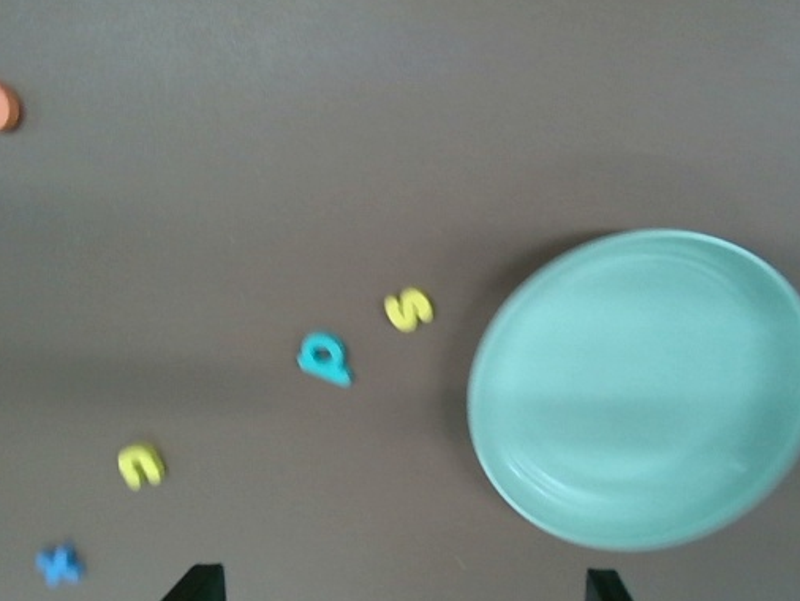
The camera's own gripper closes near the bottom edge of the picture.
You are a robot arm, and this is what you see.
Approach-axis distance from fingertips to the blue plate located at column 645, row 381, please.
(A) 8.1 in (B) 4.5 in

A

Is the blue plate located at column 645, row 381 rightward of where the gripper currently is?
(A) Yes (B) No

A

